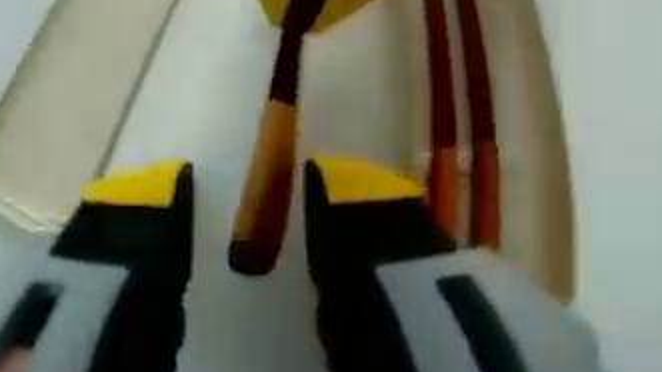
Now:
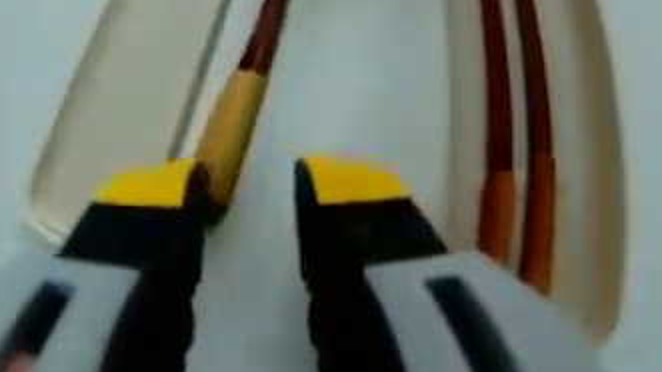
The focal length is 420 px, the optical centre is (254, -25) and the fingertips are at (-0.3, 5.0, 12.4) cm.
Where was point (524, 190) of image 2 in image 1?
[469, 172]
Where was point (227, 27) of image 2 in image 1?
[180, 15]
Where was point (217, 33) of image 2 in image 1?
[170, 20]
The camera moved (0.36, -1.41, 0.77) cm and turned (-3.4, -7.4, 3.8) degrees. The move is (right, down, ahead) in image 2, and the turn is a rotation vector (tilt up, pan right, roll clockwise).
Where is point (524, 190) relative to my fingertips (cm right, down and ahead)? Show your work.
In image 1: (469, 172)
Lens distortion: too large to triangulate
Estimated depth ≈ 9.7 cm
Right of the camera ≈ 8.3 cm
Down from the camera ≈ 6.6 cm
Offset = (right, down, depth) - fingertips = (8.3, 6.6, 9.7) - (-0.3, 5.0, 12.4) = (8.6, 1.6, -2.7) cm
Between the fingers? no
